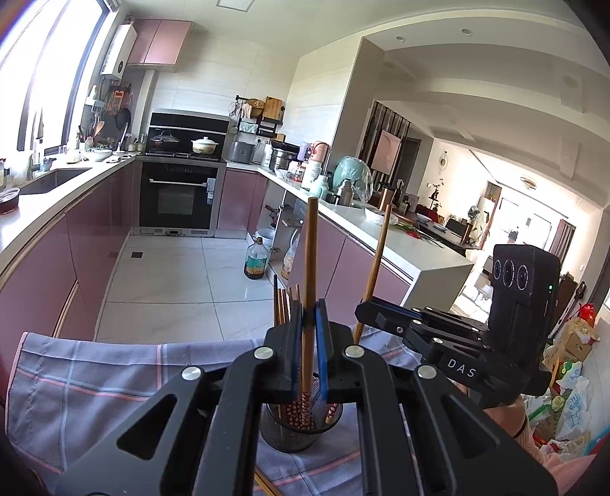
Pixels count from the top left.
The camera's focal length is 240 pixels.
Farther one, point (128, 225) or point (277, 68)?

Point (277, 68).

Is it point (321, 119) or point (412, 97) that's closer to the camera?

Point (321, 119).

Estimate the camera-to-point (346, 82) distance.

Around 1.53 metres.

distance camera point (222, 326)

Around 1.30 metres.

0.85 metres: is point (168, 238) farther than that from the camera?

Yes.

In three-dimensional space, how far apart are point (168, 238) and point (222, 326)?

Around 1.25 metres.

